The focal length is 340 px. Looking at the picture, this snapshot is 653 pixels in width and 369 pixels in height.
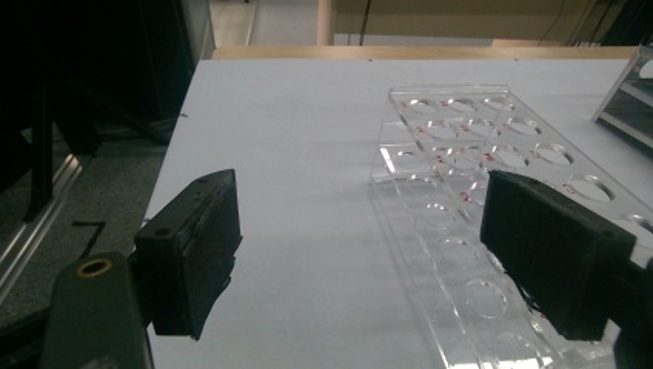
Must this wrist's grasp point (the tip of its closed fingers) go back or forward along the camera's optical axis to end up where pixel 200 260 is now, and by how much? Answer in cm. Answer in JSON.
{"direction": "back", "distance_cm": 4.1}

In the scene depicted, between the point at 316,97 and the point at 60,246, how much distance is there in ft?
3.51

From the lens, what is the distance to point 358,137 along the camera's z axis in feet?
0.93

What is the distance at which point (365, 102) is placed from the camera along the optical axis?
33.0 centimetres

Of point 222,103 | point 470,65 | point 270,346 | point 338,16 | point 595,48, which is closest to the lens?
point 270,346

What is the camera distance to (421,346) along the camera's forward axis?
0.16m

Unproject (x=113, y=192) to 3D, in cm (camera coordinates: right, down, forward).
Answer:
(-75.2, 3.0, 117.3)

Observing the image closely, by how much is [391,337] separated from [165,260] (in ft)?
0.42

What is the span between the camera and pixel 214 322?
0.16m

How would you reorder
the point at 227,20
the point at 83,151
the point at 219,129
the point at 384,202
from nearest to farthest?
the point at 384,202 → the point at 219,129 → the point at 83,151 → the point at 227,20

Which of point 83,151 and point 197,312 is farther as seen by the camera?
point 83,151

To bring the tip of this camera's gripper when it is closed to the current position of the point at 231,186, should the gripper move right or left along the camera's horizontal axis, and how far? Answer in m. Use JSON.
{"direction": "left", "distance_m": 0.034}

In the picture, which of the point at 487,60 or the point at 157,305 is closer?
the point at 157,305

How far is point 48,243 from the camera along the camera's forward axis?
3.287ft

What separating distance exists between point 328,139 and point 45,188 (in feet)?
3.97

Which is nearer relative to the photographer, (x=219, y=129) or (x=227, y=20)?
(x=219, y=129)

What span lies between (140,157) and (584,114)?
1.41 metres

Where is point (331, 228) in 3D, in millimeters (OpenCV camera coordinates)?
(4, 27, 208)

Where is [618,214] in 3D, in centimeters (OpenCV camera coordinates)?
(11.8, 1.2, 13.4)

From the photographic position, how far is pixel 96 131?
1.33m

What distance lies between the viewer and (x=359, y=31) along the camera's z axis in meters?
1.51

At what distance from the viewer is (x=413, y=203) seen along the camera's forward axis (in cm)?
22.2

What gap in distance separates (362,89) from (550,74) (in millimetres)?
250

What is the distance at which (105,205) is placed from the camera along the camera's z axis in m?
1.13

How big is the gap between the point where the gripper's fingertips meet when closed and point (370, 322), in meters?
0.09

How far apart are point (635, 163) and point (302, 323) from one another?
30.5 cm

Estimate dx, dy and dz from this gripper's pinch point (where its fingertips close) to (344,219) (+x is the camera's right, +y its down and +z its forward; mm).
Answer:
(2, 20, 102)
